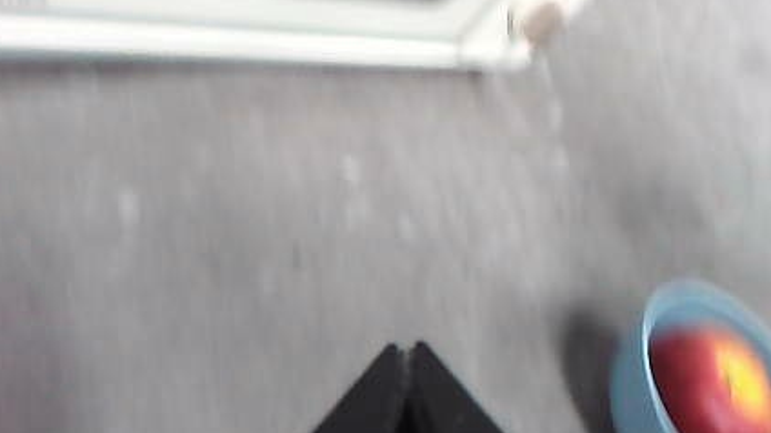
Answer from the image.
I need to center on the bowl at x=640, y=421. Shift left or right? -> Right.
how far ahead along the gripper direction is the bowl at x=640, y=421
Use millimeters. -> 231mm.
